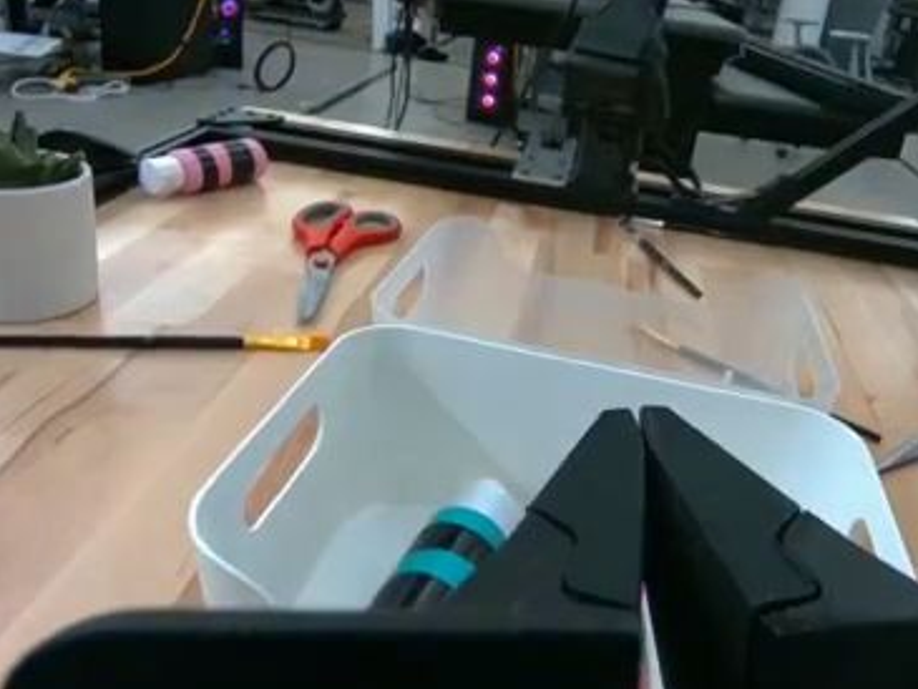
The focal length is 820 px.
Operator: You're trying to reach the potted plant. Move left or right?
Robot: left
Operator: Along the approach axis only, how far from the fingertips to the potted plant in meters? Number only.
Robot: 0.30
